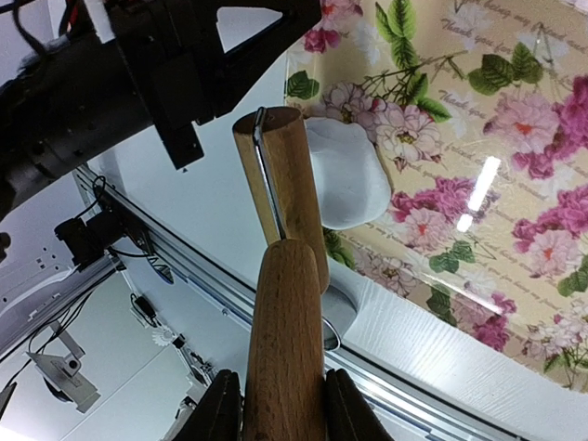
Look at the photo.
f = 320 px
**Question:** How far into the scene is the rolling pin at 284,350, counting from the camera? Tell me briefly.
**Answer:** The camera is 8.8 cm from the rolling pin at 284,350.

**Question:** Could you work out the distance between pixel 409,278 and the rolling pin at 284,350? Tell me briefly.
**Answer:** Straight line: 15.8 cm.

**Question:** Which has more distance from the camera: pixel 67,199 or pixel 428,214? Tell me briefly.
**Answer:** The more distant is pixel 67,199.

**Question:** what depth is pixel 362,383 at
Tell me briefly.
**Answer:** 33.2 cm, roughly.

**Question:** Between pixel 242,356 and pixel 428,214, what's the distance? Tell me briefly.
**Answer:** Estimated: 46.9 cm.

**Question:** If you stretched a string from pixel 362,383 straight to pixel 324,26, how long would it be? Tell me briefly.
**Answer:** approx 35.1 cm

